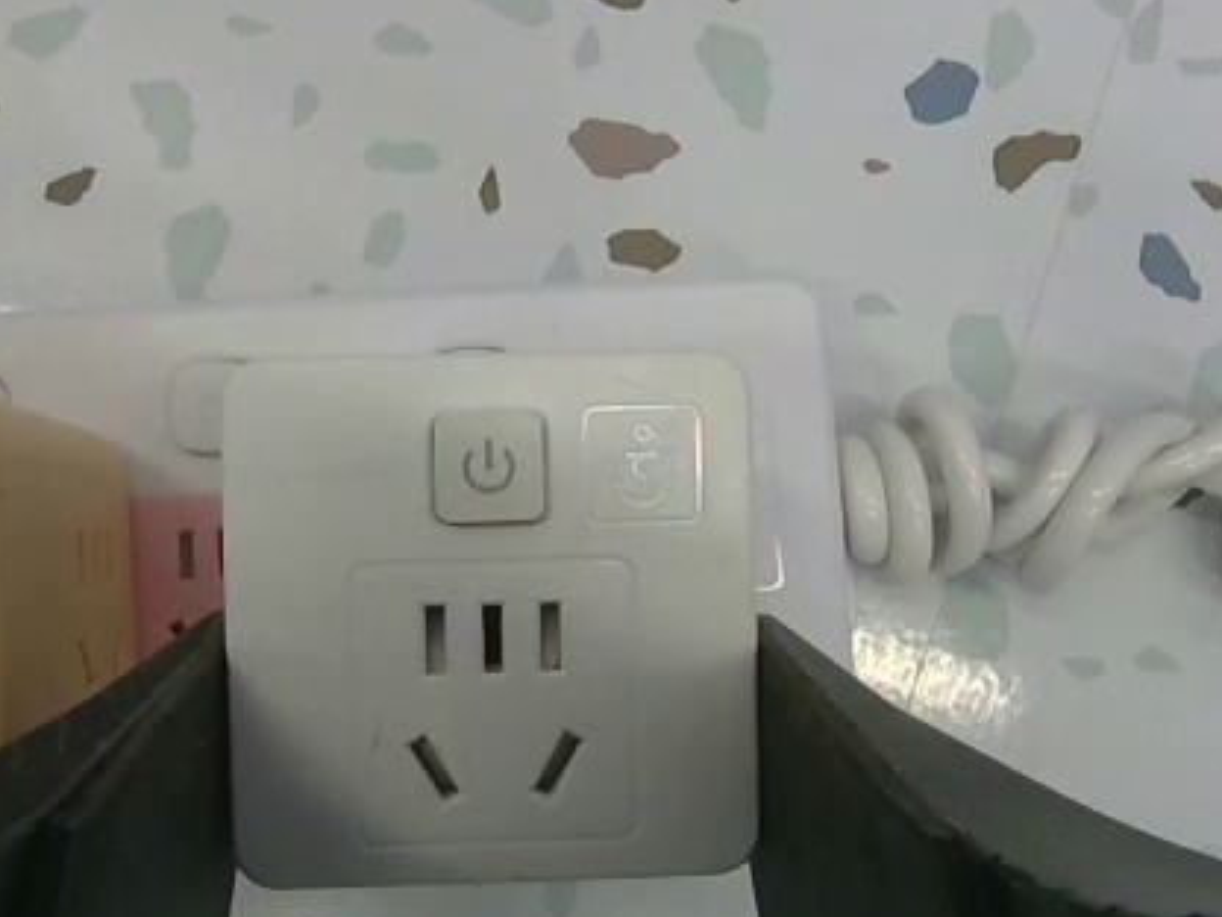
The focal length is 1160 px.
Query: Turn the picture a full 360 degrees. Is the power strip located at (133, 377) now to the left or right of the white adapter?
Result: Left
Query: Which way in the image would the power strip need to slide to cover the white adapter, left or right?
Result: Right
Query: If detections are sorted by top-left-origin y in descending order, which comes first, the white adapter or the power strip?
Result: The white adapter
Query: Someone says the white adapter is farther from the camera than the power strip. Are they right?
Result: No
